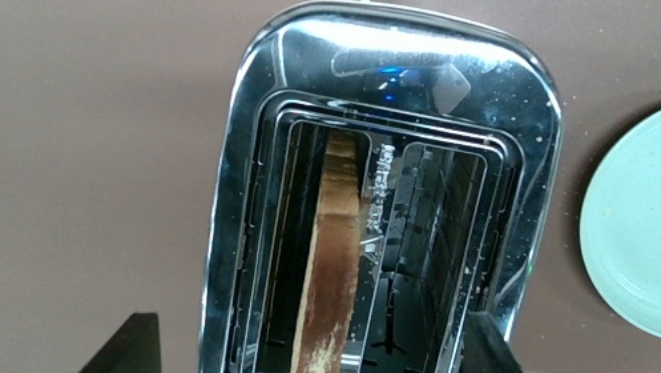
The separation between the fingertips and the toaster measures 3 inches.
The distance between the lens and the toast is 8 inches.
